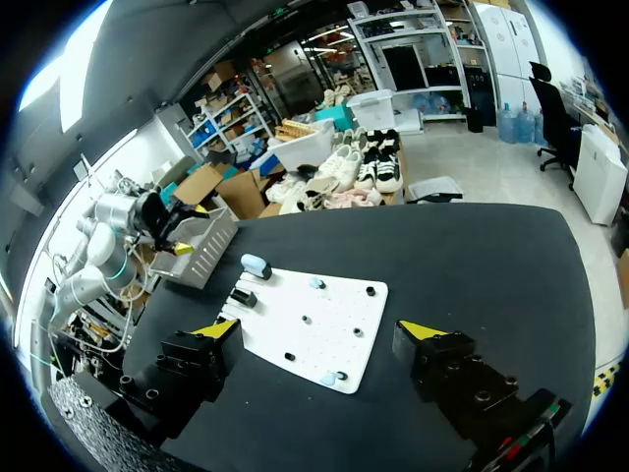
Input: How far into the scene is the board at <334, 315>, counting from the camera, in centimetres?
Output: 28.0 centimetres
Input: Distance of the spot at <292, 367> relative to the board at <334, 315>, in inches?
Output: 3.8 inches
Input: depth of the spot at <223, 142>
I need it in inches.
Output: 143.7 inches
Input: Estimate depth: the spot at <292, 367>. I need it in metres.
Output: 0.249 metres
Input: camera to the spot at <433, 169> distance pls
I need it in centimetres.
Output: 164.5 centimetres
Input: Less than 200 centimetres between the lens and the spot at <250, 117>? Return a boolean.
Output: False
